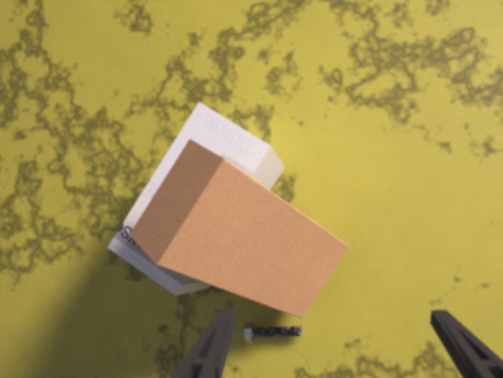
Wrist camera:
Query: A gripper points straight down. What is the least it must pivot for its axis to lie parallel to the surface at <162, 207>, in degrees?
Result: 56°.
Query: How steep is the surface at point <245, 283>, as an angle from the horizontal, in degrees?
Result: 56°.
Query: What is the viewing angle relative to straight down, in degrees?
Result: 15°.
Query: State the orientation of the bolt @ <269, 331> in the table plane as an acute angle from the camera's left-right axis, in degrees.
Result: 2°.
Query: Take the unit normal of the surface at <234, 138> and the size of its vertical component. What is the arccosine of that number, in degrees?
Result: 0°.
